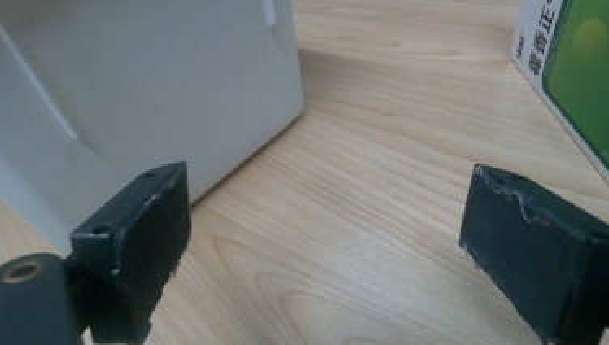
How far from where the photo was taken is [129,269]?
0.218 ft

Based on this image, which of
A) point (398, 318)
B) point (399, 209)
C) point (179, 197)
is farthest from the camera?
point (399, 209)

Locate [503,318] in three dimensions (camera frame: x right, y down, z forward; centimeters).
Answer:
(6.7, 4.9, 12.2)

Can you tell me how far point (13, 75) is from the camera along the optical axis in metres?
0.099

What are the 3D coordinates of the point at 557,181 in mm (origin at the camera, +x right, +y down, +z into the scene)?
(114, 4, 163)

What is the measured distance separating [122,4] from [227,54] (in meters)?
0.051

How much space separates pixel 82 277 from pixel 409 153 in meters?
0.162

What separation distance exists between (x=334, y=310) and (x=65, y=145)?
0.112 metres

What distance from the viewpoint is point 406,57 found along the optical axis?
27.3 centimetres

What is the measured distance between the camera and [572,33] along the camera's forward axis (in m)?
0.175

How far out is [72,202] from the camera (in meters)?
0.128

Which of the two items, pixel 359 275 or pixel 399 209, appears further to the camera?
pixel 399 209

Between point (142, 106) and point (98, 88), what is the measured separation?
18mm

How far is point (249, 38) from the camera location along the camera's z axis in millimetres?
165

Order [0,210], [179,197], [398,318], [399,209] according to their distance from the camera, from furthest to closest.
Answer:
[0,210], [399,209], [398,318], [179,197]

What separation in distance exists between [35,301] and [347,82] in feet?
0.766

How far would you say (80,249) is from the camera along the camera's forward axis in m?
0.062

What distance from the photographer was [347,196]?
17.3cm

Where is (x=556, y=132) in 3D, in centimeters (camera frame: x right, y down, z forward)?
(13.1, -2.1, 18.8)

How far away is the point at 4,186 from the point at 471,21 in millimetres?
338

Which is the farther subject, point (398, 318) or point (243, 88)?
point (243, 88)

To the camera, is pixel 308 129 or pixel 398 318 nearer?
pixel 398 318

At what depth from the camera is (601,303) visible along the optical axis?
0.216 feet
